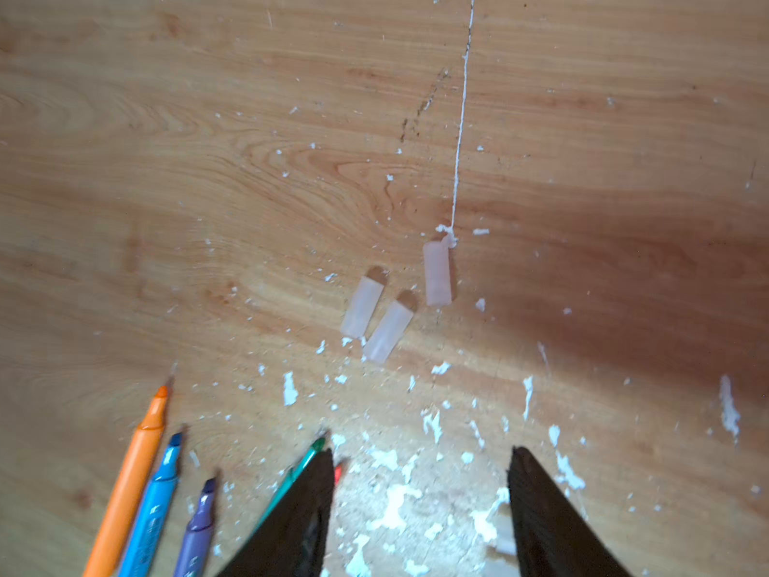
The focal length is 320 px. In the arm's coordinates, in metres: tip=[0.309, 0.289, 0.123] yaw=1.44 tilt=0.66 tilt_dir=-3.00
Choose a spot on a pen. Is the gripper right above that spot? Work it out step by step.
Pen: at (157, 497)
Where the gripper would land: (454, 398)
Error right in the image: about -0.193 m
Error up in the image: about -0.062 m
Image right, in the arm's axes = (cos(yaw), sin(yaw)) = (cos(1.44), sin(1.44)) = (0.130, 0.991)
Image up, in the arm's axes = (-sin(yaw), cos(yaw)) = (-0.991, 0.130)
Move = error right * image right + error up * image up = -0.193 * (0.130, 0.991) + (-0.062) * (-0.991, 0.130) = (0.036, -0.199) m
New position = tip + move = (0.309, 0.289) + (0.036, -0.199) = (0.345, 0.090) m
Length of the move = sqrt(0.036^2 + (-0.199)^2) = 0.202 m
Lined up (within 0.02 m)? 0.202 >= 0.02, so no
